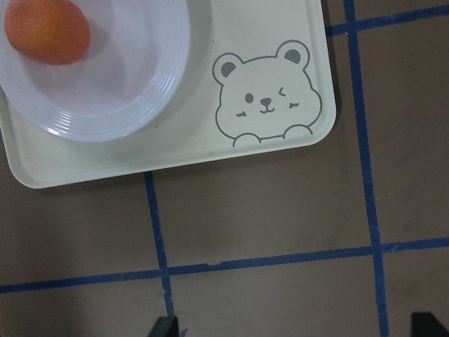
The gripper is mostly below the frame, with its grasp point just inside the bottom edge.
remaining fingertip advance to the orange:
22 centimetres
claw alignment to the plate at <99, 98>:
left 20 centimetres and up 13 centimetres
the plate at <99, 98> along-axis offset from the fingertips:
29 centimetres
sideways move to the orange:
left 22 centimetres
